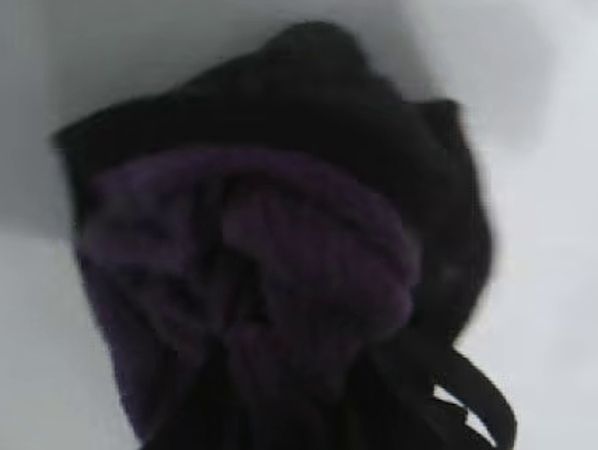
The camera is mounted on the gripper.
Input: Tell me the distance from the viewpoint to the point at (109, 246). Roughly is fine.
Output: 13 centimeters or so.
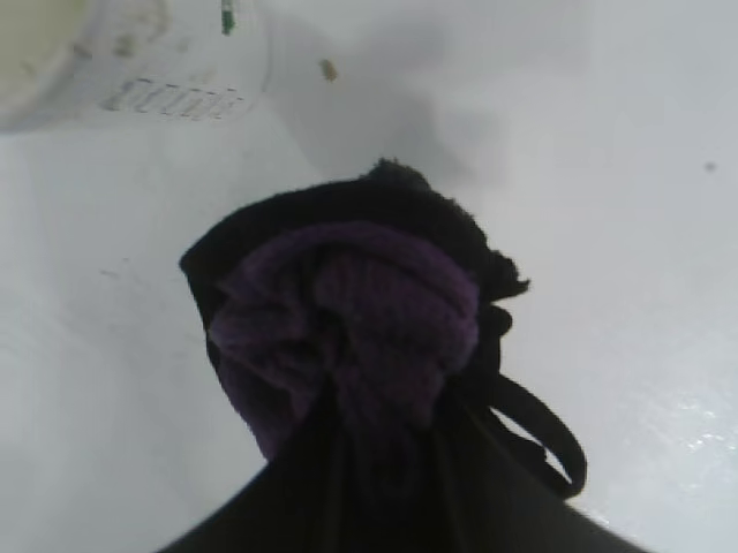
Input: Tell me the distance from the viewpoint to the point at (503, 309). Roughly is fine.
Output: 22 centimeters or so.
